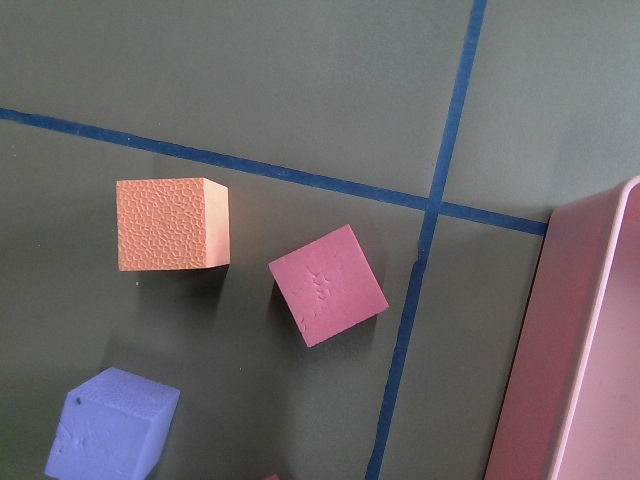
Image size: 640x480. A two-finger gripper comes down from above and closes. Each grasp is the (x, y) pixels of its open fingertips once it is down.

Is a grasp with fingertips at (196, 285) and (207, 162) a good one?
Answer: Yes

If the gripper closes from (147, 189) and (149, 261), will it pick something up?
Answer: No

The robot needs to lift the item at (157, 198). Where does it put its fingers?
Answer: [[179, 280], [187, 169]]

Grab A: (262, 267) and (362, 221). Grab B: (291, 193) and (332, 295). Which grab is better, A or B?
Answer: A

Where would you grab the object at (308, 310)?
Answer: [[279, 306], [380, 256]]

